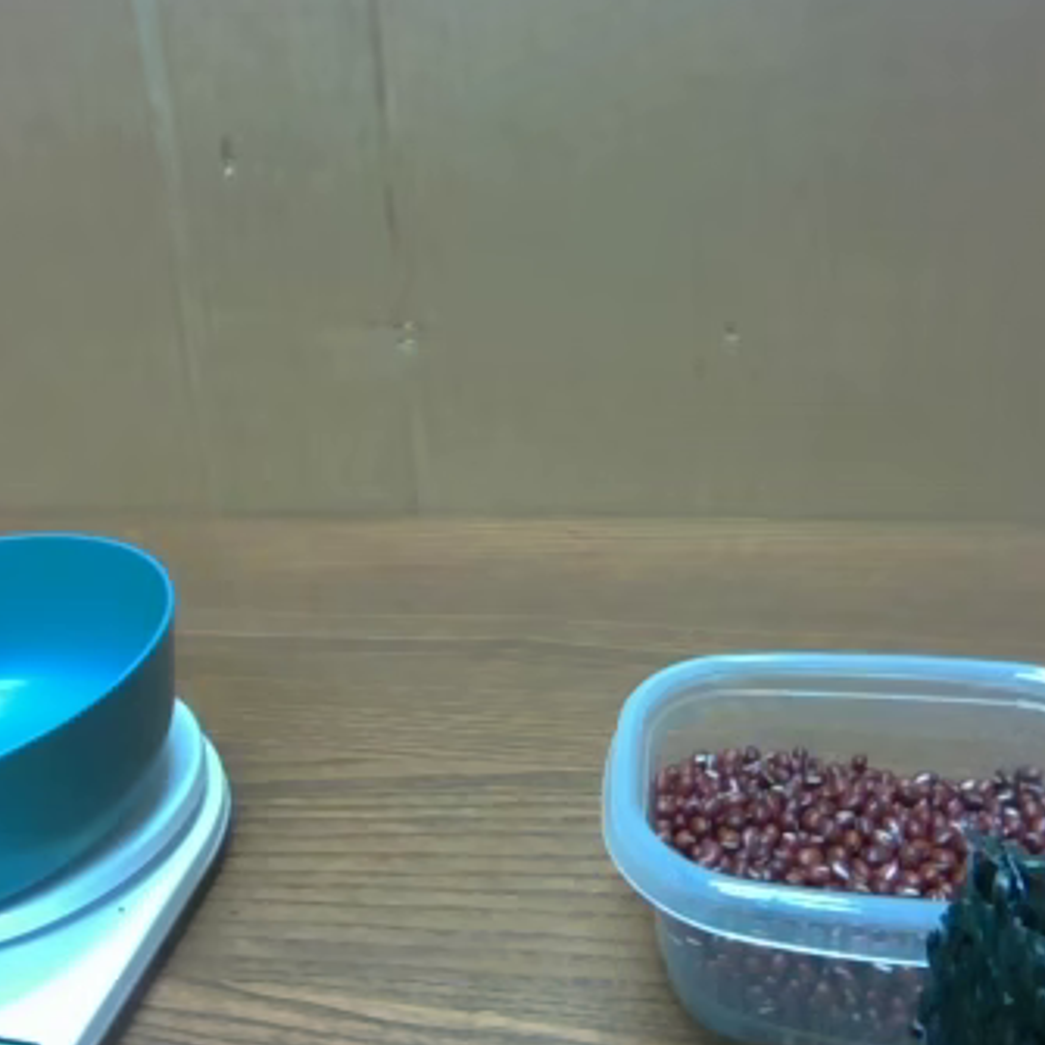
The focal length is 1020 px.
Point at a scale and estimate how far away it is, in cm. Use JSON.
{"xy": [63, 952], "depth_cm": 31.3}
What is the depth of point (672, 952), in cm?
28.3
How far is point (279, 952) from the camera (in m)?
0.335
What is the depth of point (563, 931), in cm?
33.5
